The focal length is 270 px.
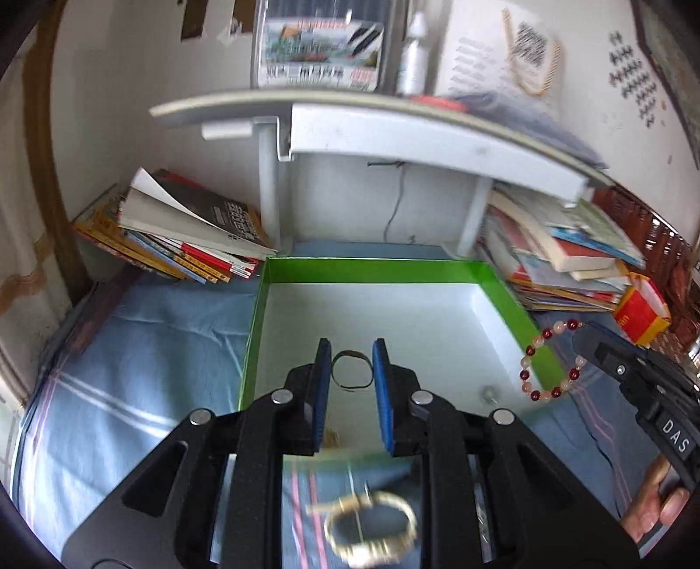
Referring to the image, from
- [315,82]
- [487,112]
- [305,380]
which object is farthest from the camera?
[315,82]

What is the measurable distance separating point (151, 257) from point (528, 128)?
474 millimetres

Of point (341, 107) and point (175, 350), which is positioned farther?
point (175, 350)

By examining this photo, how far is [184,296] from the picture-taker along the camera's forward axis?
306 millimetres

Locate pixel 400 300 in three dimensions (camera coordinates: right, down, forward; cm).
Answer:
(6.0, 2.6, 31.6)

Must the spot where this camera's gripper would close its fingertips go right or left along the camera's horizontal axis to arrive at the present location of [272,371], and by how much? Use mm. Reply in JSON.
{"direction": "left", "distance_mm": 68}

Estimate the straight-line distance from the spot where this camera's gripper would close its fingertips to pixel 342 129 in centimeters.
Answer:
11.7

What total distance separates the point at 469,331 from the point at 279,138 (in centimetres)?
29.1

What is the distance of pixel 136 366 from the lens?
0.213 meters

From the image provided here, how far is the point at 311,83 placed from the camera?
0.215m

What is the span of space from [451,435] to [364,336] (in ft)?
0.742

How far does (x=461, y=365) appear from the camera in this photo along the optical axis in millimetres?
270

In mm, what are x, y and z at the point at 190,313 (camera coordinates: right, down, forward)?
(-195, 44, 288)

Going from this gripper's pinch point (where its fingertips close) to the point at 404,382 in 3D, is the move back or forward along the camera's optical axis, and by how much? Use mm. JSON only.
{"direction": "back", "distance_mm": 40}

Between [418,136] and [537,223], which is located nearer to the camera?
[418,136]

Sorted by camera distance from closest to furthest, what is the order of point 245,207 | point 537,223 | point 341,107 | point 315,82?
point 341,107 < point 315,82 < point 537,223 < point 245,207

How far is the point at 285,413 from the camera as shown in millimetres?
74

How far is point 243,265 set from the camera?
0.335m

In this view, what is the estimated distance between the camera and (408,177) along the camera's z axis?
44.1 cm

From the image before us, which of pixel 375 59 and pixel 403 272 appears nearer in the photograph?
pixel 375 59

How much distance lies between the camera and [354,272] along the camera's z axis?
30.2 centimetres

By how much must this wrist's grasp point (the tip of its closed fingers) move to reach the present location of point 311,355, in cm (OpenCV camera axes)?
(-3.7, 4.1, 12.6)

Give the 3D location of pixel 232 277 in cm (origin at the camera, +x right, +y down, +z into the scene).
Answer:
(-16.0, -0.1, 34.4)

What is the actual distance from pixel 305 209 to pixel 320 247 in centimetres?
7.3

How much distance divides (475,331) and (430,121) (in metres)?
0.259

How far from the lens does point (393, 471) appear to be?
177mm

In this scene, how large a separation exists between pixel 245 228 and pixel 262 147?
0.385ft
